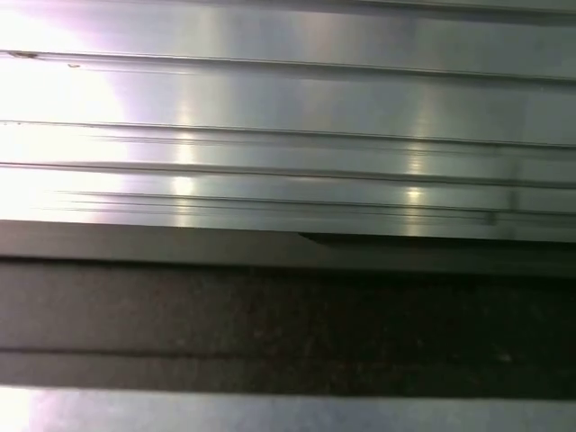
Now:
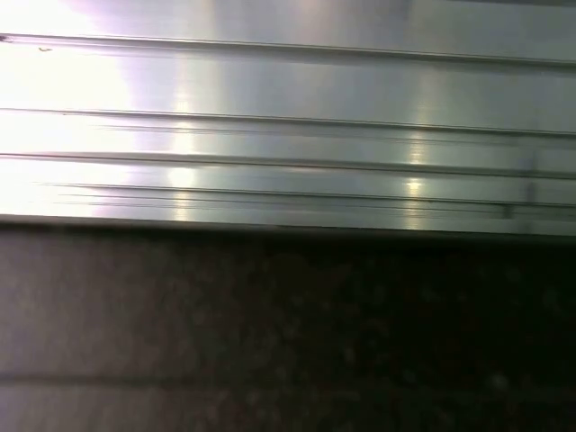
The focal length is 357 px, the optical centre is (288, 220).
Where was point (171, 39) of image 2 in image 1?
[176, 55]
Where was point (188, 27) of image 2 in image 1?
[193, 43]
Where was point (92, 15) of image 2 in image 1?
[98, 32]
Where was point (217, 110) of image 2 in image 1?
[221, 125]
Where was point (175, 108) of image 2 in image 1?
[178, 121]
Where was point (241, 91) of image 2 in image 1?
[245, 106]
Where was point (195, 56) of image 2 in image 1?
[200, 72]
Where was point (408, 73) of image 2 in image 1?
[410, 89]
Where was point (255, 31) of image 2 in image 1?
[259, 48]
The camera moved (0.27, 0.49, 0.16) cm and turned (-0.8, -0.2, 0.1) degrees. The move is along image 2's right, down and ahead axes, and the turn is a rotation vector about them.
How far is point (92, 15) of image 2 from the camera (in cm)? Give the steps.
In image 1: (98, 32)
Lens distortion: small
Corrected for the turn = (98, 32) rotated by (0.8, 0.2, -0.1) degrees = (98, 26)
Parallax in y = 26 - 15 = 11 px
Pixels from centre = 26 - 220 = -194 px
Depth = (focal length · move down - pixels from centre · move ahead) / parallax = (357 · 0.49 - (-194) · 0.16) / 11 = (174.93 - (-31.04)) / 11 = 205.97 / 11 = 18.7 cm
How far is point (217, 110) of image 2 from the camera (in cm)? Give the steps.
In image 1: (221, 125)
Lens distortion: small
Corrected for the turn = (221, 125) rotated by (0.8, 0.2, -0.1) degrees = (222, 120)
Parallax in y = 120 - 110 = 10 px
Pixels from centre = 120 - 220 = -100 px
Depth = (focal length · move down - pixels from centre · move ahead) / parallax = (357 · 0.49 - (-100) · 0.16) / 10 = (174.93 - (-16)) / 10 = 190.93 / 10 = 19.1 cm
